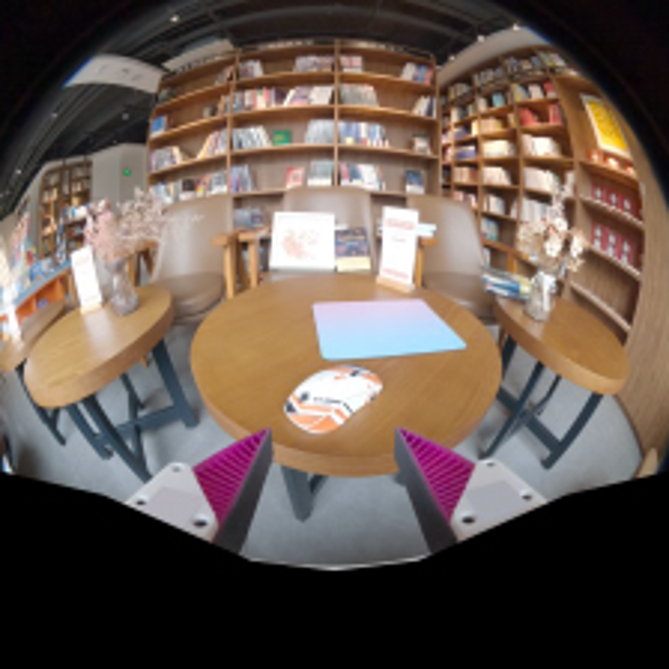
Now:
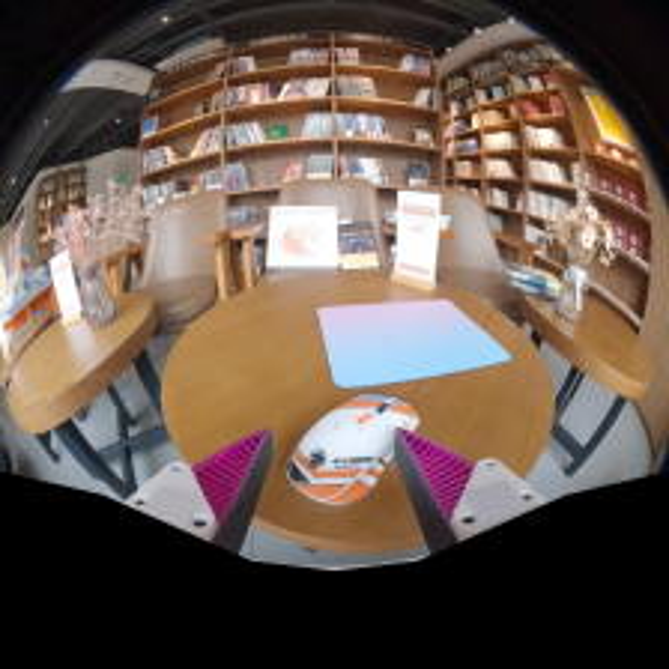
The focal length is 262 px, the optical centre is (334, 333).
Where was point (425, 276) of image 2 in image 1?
[405, 279]
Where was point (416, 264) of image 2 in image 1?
[397, 269]
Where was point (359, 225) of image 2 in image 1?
[355, 231]
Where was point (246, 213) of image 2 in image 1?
[249, 214]
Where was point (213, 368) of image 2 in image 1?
[231, 346]
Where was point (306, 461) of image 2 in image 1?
[299, 398]
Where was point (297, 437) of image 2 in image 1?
[294, 390]
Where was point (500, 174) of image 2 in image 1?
[496, 181]
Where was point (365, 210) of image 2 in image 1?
[361, 217]
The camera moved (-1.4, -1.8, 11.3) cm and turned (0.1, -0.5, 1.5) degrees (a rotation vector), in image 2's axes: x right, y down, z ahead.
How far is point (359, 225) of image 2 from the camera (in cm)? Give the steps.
Match in image 1: (355, 231)
Lens distortion: too large to triangulate
Depth by eye ≈ 103.3 cm
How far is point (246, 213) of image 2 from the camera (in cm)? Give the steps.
Match in image 1: (249, 214)
Lens distortion: too large to triangulate
Depth by eye ≈ 176.9 cm
